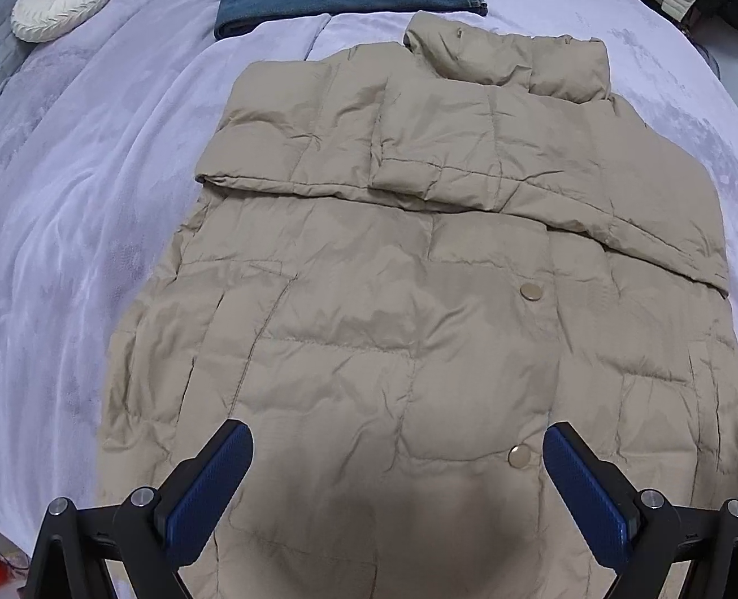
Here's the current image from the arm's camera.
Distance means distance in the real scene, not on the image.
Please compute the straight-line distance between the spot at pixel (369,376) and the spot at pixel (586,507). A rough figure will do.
Roughly 6 in.
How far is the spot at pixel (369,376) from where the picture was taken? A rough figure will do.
Roughly 8 in.
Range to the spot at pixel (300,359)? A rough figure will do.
Roughly 8 in.
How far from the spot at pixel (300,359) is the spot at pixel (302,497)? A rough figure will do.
Roughly 3 in.
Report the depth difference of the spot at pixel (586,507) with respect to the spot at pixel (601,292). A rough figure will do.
Roughly -6 in.
